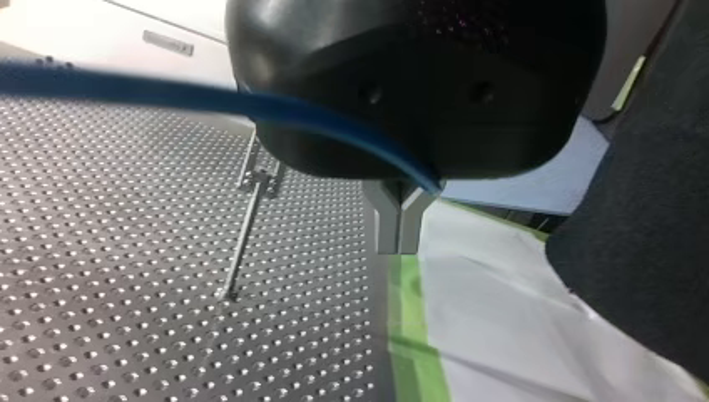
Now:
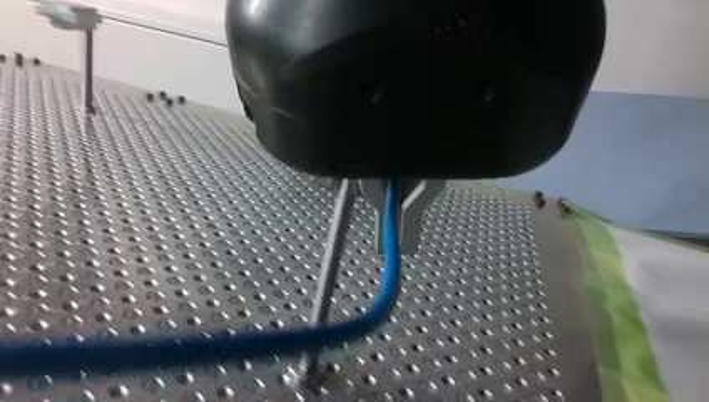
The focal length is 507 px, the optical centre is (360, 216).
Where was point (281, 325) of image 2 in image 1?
[207, 265]
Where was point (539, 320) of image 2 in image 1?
[360, 259]
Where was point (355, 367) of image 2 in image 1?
[254, 287]
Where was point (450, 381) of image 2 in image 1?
[308, 293]
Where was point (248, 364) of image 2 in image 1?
[194, 287]
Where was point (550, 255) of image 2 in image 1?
[374, 216]
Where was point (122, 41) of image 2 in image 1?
out of view
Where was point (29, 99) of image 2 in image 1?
out of view
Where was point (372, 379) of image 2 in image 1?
[264, 293]
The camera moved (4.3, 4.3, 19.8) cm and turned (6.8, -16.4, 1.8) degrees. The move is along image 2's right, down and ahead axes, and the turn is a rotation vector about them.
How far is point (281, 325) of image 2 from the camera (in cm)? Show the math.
In image 1: (207, 265)
Lens distortion: small
Without the rotation = (207, 265) rotated by (-6.8, 16.4, -1.8) degrees = (358, 326)
Parallax in x = 358 - 281 = 77 px
Pixels from centre = 358 - 360 = -2 px
Depth = (focal length * move right - pixels from centre * move ahead) / parallax = (507 * 4.3 - (-2) * 19.8) / 77 = (2180.1 - (-39.6)) / 77 = 2219.7 / 77 = 28.8 cm
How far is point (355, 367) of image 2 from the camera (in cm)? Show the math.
In image 1: (254, 287)
Lens distortion: small
Without the rotation = (254, 287) rotated by (-6.8, 16.4, -1.8) degrees = (403, 349)
Parallax in x = 403 - 355 = 48 px
Pixels from centre = 403 - 360 = 43 px
Depth = (focal length * move right - pixels from centre * move ahead) / parallax = (507 * 4.3 - 43 * 19.8) / 48 = (2180.1 - 851.4) / 48 = 1328.7 / 48 = 27.7 cm
